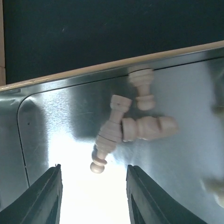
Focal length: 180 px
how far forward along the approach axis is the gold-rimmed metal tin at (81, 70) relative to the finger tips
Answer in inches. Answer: 0.7 inches
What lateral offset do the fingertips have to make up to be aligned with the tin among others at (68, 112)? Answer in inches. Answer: 0.8 inches left
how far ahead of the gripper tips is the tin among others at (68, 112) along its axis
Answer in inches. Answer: 2.3 inches
